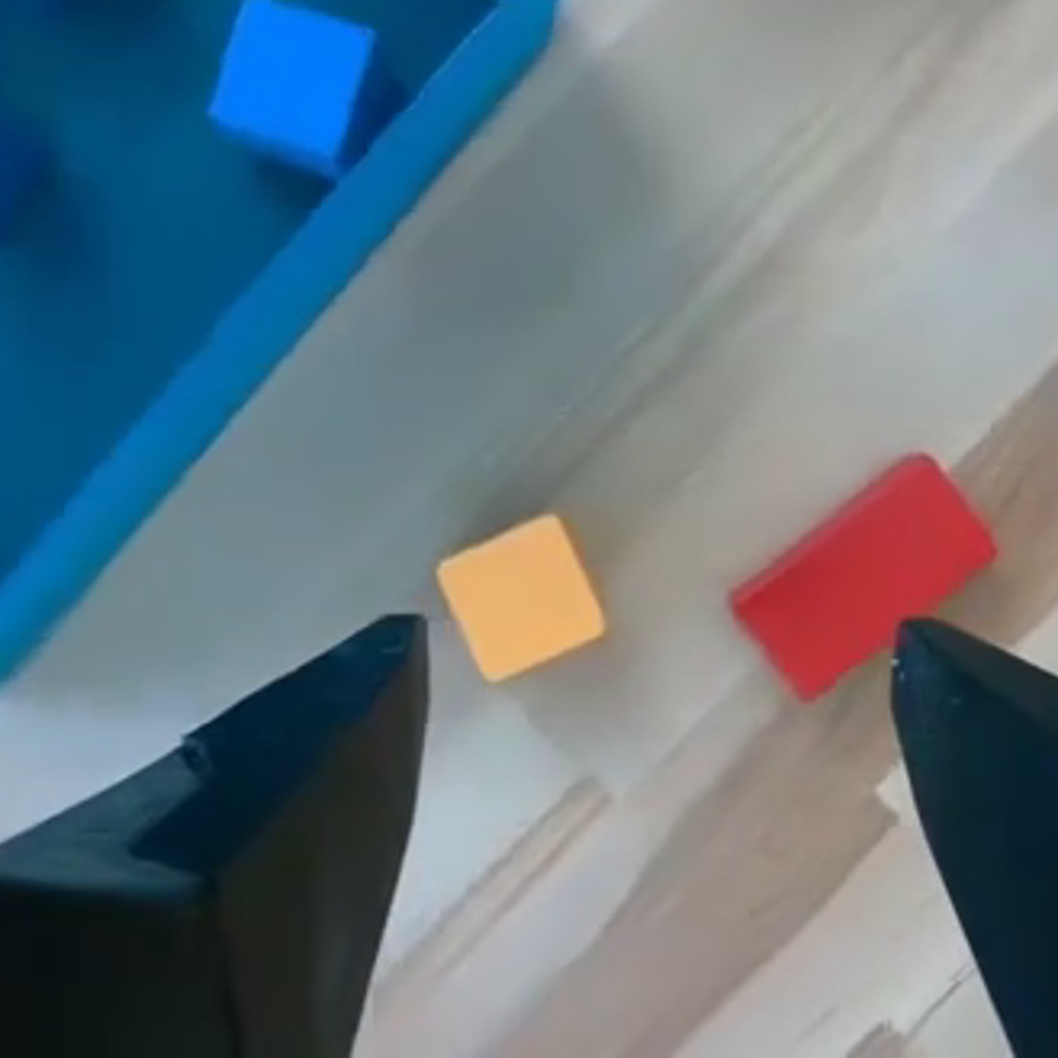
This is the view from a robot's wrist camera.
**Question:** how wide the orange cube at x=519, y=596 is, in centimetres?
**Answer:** 3.1 centimetres.

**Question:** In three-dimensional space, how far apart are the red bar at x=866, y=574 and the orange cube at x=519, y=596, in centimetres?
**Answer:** 8.3 centimetres.

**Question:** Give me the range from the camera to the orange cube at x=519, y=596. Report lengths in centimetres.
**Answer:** 23.1 centimetres.

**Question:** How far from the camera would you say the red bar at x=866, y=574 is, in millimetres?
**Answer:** 247 millimetres.

